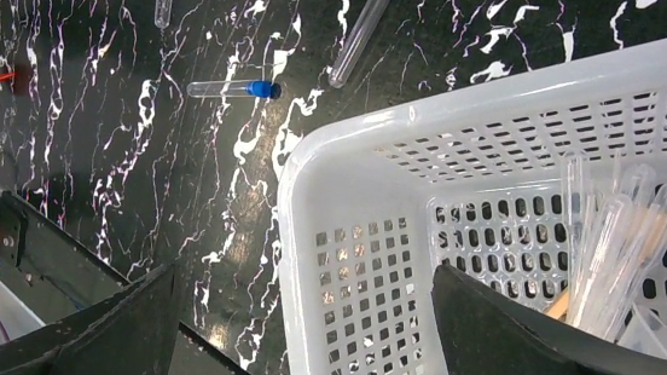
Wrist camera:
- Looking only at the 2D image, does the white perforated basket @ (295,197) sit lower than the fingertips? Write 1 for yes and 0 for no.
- 0.
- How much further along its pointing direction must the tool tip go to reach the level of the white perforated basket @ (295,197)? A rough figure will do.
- Roughly 8 cm.
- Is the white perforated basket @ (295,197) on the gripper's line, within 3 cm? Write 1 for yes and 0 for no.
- 0
